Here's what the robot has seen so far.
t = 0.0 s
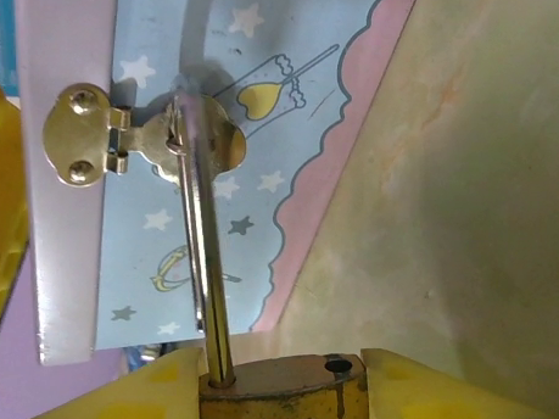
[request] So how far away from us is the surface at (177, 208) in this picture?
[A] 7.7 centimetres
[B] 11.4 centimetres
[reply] B
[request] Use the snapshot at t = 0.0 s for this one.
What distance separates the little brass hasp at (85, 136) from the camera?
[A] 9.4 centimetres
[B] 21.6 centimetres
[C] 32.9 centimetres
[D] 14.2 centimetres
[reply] A
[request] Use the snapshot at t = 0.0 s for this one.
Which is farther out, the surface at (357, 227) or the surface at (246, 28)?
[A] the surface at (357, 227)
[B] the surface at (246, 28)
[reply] A
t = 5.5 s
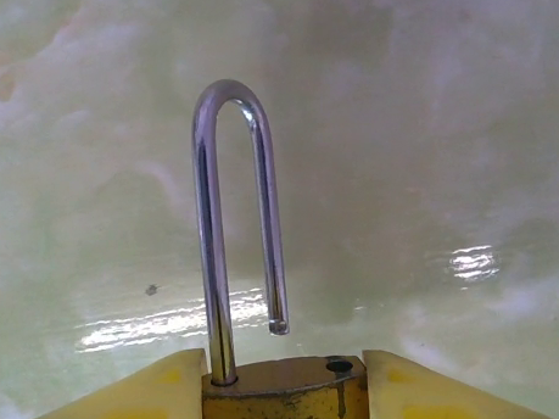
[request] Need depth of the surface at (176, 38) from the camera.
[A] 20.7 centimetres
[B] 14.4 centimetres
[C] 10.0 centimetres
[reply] C
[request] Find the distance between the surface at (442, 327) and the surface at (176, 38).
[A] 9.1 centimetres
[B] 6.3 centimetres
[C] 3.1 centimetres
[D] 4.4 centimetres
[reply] A
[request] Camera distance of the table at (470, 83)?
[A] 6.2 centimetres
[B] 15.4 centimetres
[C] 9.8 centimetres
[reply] C
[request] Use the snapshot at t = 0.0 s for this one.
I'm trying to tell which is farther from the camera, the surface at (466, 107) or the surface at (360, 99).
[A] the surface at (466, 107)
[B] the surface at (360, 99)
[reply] B
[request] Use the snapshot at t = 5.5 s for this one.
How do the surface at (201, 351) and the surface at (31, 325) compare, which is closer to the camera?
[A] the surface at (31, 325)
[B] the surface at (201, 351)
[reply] B
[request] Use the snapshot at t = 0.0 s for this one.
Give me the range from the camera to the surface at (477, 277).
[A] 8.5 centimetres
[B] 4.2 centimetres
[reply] A
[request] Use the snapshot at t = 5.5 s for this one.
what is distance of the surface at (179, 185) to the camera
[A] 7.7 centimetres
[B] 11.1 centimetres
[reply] B
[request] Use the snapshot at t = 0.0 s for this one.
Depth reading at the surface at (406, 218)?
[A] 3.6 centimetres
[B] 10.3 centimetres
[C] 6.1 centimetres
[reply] B
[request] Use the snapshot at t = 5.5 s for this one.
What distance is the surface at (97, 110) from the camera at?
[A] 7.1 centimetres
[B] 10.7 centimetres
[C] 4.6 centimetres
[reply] B
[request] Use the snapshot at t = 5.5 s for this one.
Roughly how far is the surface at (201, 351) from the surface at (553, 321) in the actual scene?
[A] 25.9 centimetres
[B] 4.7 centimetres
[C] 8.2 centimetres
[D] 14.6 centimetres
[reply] C
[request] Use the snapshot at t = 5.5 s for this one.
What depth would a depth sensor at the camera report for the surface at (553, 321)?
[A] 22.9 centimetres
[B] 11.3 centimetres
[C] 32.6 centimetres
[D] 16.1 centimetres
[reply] B
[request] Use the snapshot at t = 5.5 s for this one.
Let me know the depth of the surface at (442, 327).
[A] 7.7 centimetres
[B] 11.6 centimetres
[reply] B
